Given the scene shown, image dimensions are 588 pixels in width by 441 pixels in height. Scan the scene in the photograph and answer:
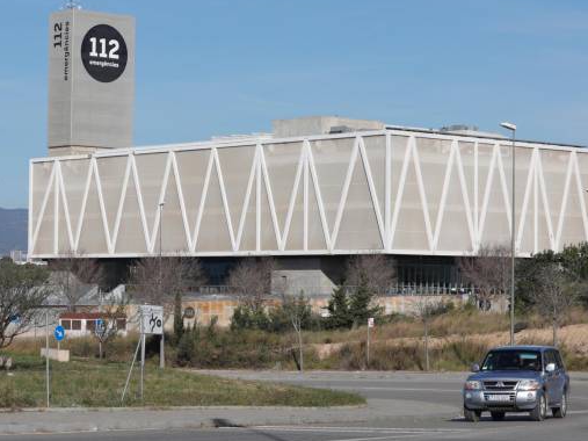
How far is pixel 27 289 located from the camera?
5228cm

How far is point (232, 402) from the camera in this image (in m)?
34.8

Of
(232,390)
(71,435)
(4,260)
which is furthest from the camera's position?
(4,260)

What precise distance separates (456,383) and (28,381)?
1904 centimetres

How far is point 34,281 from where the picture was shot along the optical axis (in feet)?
176

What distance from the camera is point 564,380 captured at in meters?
32.0

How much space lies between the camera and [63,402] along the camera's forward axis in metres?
31.6

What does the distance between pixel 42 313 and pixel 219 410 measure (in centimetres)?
3257

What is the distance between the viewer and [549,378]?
99.4 ft

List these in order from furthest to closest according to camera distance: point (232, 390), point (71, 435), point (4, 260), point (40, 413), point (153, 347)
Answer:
point (153, 347)
point (4, 260)
point (232, 390)
point (40, 413)
point (71, 435)

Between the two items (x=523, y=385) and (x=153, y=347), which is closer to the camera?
(x=523, y=385)

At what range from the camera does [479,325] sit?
7154cm

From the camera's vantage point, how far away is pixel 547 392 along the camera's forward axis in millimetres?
30125

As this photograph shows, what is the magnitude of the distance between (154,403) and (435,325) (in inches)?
1687

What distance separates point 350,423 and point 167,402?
18.2 feet

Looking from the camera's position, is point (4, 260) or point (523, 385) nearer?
point (523, 385)

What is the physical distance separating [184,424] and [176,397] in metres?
8.10

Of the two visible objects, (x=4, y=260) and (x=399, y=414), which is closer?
(x=399, y=414)

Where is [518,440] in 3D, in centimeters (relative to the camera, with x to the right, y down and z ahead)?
(389, 380, 2315)

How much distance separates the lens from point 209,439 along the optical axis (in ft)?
76.8

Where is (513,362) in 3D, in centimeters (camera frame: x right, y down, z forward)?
(499, 324, 3053)

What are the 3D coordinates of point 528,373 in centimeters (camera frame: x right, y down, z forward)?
(520, 339, 2978)

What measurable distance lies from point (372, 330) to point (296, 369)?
8906 mm
